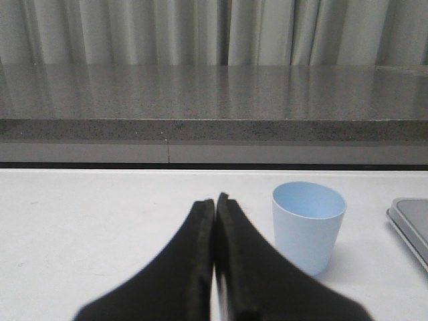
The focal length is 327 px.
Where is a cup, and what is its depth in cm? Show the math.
Position in the image: (307, 227)
Edges: (273, 216), (336, 237)
Size in the image = √((336 - 273)² + (237 - 216)²) = 66 px
True size ≈ 6.6 cm
Distance = focal length · true size / size in the image = 327 · 6.6 / 66 = 32.7 cm
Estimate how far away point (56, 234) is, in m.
0.42
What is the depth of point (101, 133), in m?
0.57
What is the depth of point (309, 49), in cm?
112.3
